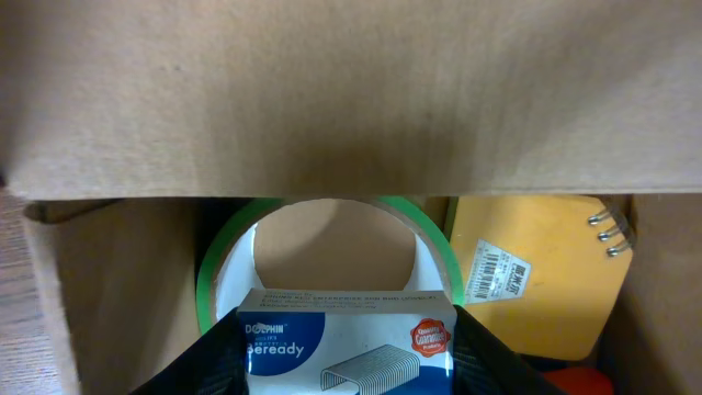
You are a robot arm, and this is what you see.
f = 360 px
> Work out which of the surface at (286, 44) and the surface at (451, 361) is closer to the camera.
The surface at (286, 44) is closer to the camera.
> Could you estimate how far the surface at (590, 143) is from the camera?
It's about 0.054 meters away.
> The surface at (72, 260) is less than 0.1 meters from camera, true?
yes
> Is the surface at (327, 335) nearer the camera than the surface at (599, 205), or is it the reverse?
Should be the surface at (327, 335).
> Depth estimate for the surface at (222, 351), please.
0.072 meters or so.
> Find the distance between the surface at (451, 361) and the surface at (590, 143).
Somewhere around 0.055 meters.
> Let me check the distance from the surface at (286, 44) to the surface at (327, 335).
approx 0.061 meters
